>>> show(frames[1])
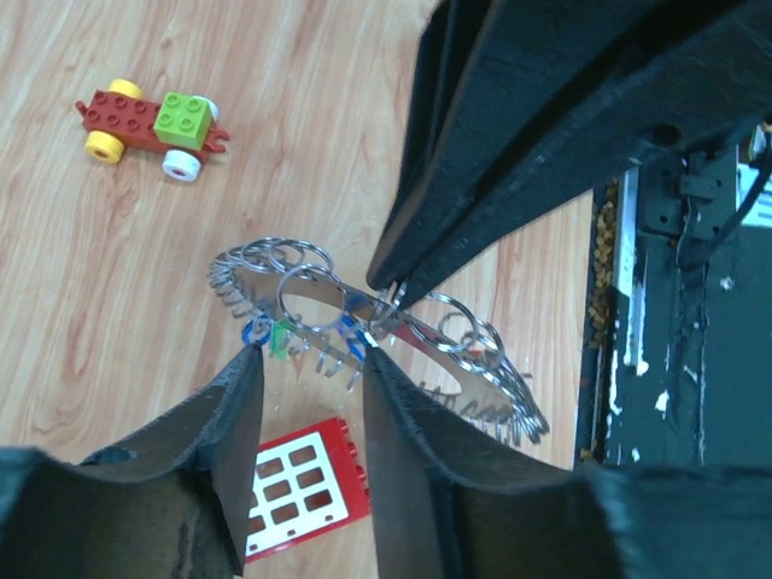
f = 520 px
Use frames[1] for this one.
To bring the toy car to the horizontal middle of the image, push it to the right.
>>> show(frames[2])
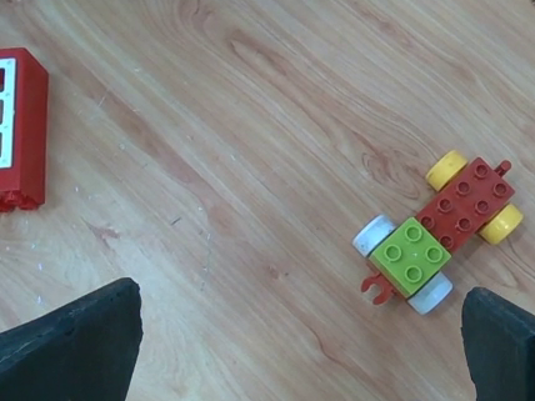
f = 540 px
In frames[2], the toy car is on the right.
